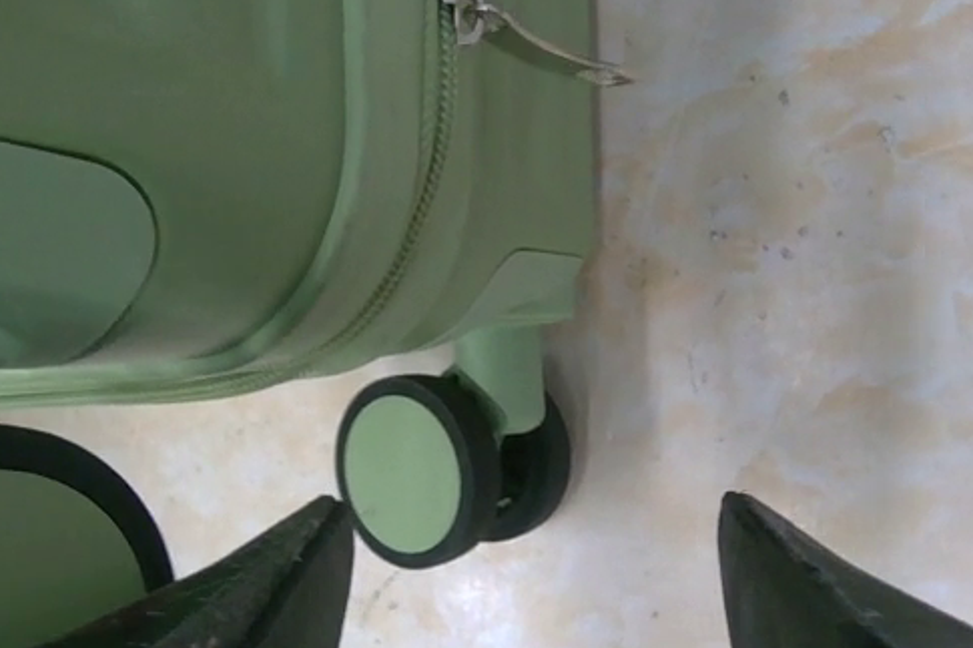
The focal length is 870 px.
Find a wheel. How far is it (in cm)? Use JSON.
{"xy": [416, 444], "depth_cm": 24.1}
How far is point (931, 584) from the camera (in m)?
0.23
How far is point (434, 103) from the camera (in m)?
0.15
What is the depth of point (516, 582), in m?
0.29
